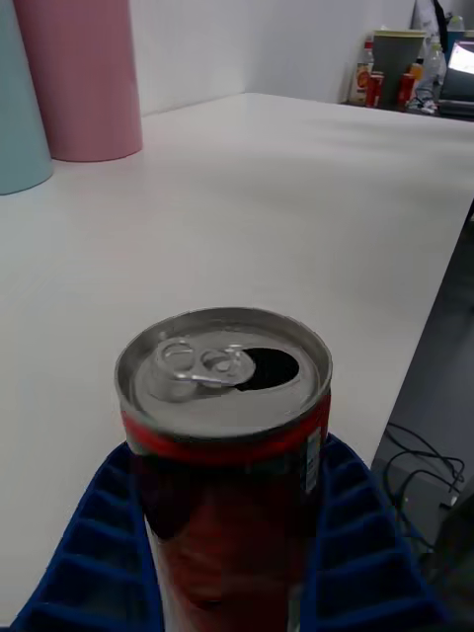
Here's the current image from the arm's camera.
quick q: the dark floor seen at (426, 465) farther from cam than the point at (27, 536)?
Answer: yes
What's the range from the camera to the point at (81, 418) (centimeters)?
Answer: In this image, the depth of the point at (81, 418) is roughly 20.4 centimeters.
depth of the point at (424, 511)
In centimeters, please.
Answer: The point at (424, 511) has a depth from the camera of 90.3 centimeters.
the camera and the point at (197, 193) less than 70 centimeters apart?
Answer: yes
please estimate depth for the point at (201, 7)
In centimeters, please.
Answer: The distance from the camera to the point at (201, 7) is 78.8 centimeters.
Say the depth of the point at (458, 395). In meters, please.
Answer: From the viewpoint of this photo, the point at (458, 395) is 1.209 meters away.
